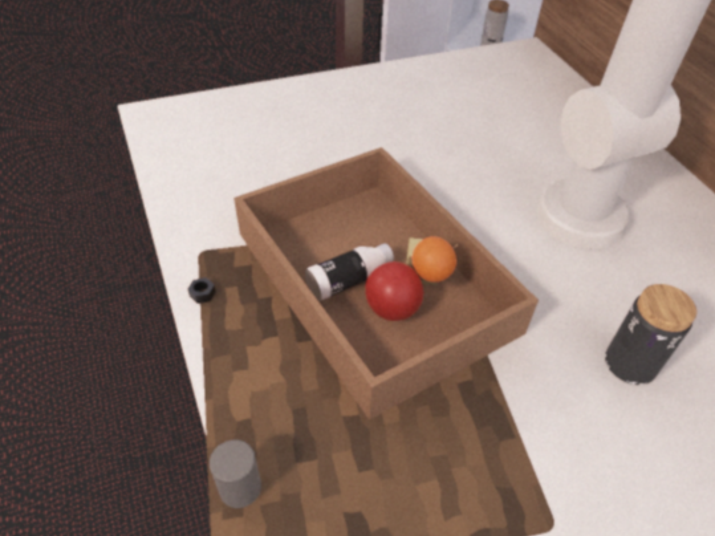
camera to pixel [285, 183] distance pls
37.0 inches
Does the nut at [199, 285] or the jar at [650, 333] sit farther from the camera?
the nut
depth of the cylinder at [235, 472]
24.6 inches
At what distance from the camera does pixel [581, 51] appear?
51.8 inches
Along the camera's viewing axis, how much farther is pixel [120, 76] than pixel [228, 499]?
75.6 inches
